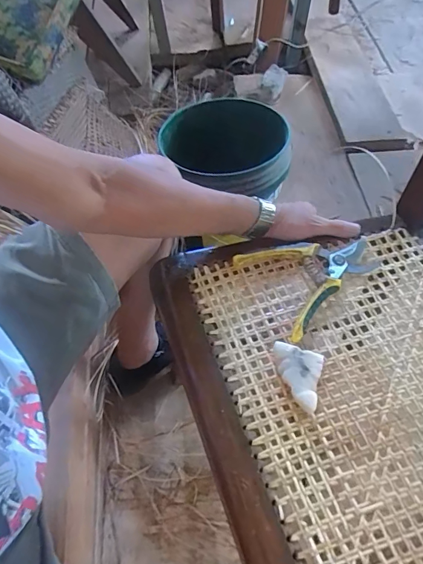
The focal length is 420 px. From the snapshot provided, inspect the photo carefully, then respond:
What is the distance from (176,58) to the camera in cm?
173.4

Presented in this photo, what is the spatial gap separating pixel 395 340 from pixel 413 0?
2.051 metres

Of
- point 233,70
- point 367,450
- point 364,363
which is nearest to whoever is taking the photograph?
point 367,450

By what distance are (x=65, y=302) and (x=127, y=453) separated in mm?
440

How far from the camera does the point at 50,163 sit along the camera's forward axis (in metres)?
0.371

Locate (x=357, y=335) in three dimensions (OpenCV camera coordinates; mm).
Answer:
(179, 66, 514)

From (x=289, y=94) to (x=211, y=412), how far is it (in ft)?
4.446

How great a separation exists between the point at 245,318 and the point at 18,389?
27.5 cm

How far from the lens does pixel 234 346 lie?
0.508m

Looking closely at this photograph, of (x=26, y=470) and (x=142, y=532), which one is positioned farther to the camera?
(x=142, y=532)

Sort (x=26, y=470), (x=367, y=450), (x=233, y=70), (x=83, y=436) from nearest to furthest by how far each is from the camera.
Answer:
(x=26, y=470), (x=367, y=450), (x=83, y=436), (x=233, y=70)

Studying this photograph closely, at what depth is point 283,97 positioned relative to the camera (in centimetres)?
151.5

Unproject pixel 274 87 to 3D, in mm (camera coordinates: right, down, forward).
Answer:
(223, -687, 1481)

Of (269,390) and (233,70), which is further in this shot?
(233,70)

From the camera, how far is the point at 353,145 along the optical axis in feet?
4.449

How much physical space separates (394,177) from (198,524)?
1.076m

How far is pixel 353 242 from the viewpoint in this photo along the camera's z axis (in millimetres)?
579

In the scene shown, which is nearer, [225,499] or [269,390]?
[225,499]

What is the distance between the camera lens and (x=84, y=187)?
1.380ft

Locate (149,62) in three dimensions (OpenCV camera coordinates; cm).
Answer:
(-25.6, -90.8, 173.1)

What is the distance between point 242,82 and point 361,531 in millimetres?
1526

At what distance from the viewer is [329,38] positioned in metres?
1.657

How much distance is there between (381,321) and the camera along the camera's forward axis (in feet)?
1.717
